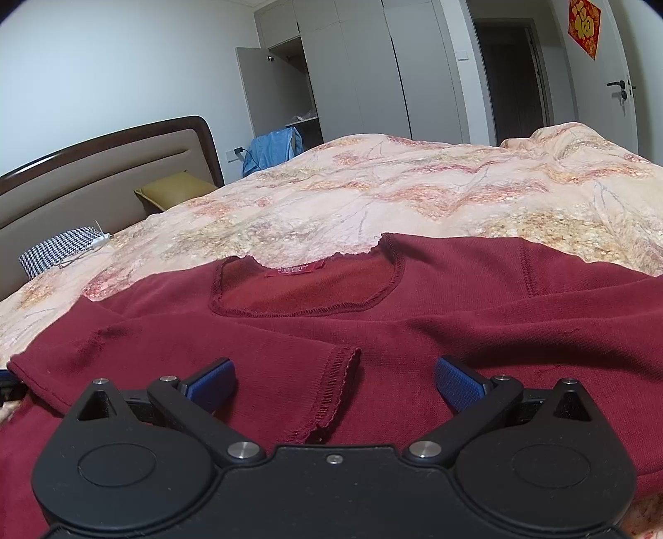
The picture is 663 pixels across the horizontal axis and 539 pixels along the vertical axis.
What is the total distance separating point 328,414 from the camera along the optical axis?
0.403 ft

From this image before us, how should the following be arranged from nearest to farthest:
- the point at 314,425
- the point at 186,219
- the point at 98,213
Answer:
the point at 314,425, the point at 186,219, the point at 98,213

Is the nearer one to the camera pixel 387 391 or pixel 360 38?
pixel 387 391

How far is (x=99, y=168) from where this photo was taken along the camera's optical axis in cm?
123.1

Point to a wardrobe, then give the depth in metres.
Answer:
(373, 71), 2.201 metres

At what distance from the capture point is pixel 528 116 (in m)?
3.008

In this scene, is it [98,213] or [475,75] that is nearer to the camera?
[98,213]

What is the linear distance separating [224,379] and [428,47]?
2.807m

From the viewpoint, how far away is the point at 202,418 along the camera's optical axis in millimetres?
68

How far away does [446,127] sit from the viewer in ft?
7.296

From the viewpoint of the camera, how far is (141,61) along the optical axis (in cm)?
145.4

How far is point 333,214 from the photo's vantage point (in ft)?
1.452

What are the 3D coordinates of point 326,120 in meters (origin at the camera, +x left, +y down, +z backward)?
(0.095, -1.545, -2.622)

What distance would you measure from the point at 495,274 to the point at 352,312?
0.096m

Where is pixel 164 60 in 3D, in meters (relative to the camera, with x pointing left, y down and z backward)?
(1.312, -1.711, -1.620)

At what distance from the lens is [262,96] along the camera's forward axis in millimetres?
2587

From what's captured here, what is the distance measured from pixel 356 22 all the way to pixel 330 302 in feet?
9.680

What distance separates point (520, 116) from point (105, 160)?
14.255 feet

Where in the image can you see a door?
[613, 75]
